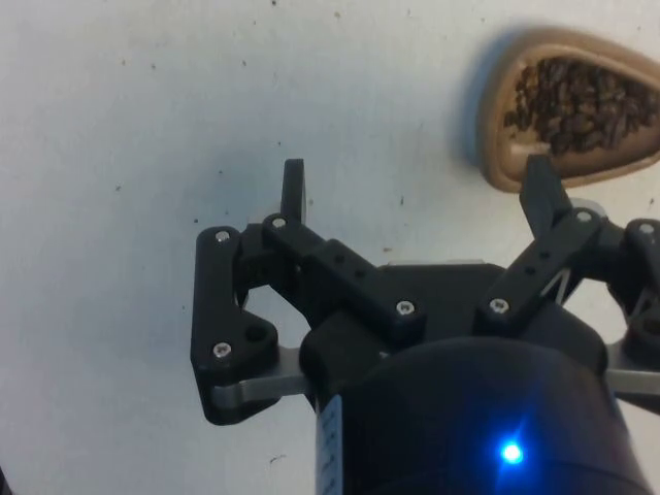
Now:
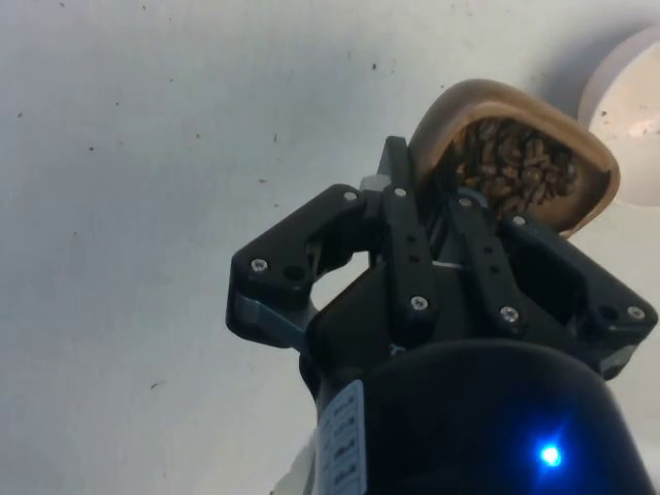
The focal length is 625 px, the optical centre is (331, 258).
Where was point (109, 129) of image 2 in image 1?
[213, 200]
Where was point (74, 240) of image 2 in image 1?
[183, 315]
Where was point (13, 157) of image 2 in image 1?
[115, 232]
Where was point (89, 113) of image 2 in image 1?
[190, 185]
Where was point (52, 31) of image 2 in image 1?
[145, 98]
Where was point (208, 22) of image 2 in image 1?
[319, 74]
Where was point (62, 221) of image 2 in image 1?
[169, 295]
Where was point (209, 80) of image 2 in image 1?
[322, 141]
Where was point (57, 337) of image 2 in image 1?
[171, 409]
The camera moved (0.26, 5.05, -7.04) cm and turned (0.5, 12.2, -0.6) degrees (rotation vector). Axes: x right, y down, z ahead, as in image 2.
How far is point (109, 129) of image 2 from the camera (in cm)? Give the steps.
Match in image 1: (213, 200)
Lens distortion: small
With the camera's turn undone = (213, 200) rotated by (-0.5, -12.2, 0.6) degrees = (68, 200)
Parallax in y = 200 - 129 = 71 px
Pixels from centre = 200 - 258 = -58 px
Depth = (focal length · move down - pixels from centre · move ahead) / parallax = (625 · 5.05 - (-58) · (-7.04)) / 71 = (3156.25 - 408.32) / 71 = 2747.93 / 71 = 38.7 cm
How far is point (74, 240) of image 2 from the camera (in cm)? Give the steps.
Match in image 1: (183, 315)
Lens distortion: small
With the camera's turn undone = (183, 315) rotated by (-0.5, -12.2, 0.6) degrees = (32, 323)
Parallax in y = 323 - 240 = 83 px
Pixels from centre = 323 - 258 = 65 px
Depth = (focal length · move down - pixels from centre · move ahead) / parallax = (625 · 5.05 - 65 · (-7.04)) / 83 = (3156.25 - (-457.6)) / 83 = 3613.85 / 83 = 43.5 cm
